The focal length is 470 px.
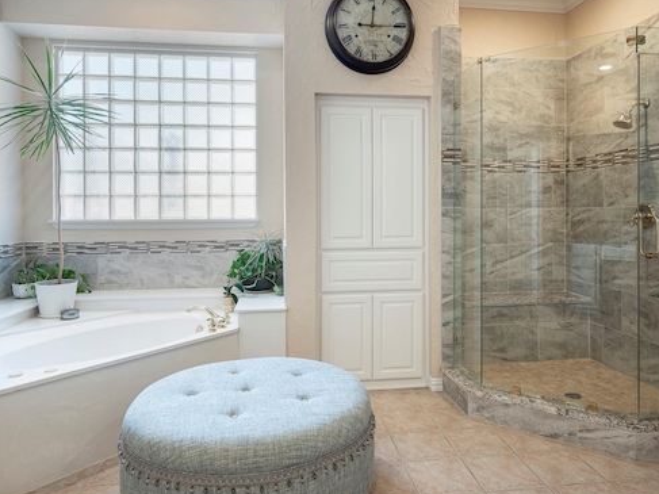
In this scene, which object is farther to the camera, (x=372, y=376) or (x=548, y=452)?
(x=372, y=376)

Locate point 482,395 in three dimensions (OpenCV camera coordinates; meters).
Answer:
(0.85, 0.82, 2.60)

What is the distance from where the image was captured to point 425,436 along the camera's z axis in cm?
243

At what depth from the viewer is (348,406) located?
1792mm

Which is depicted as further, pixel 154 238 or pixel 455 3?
pixel 154 238

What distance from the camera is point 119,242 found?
3.60 m

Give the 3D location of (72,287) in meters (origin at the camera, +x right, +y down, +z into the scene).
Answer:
(-1.71, 0.27, 3.22)

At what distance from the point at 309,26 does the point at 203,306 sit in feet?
6.62

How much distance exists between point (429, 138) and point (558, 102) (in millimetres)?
779

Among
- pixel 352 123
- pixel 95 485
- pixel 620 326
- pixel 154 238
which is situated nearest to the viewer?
pixel 95 485

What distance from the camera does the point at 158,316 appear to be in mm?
3235

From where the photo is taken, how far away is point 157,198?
3654mm

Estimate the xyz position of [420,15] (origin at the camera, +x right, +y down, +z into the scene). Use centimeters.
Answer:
(59, -150, 301)

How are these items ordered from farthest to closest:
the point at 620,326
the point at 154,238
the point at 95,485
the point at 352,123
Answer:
the point at 154,238 → the point at 352,123 → the point at 620,326 → the point at 95,485

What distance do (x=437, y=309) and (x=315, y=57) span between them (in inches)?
70.6

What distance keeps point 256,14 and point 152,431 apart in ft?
9.57

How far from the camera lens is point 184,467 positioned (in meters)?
1.55

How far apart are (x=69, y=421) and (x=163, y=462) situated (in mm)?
866

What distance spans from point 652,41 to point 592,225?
0.99 m

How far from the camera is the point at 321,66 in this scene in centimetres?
295

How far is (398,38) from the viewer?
2.96 meters

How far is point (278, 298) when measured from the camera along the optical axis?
3.17 meters

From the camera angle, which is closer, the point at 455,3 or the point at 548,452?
the point at 548,452
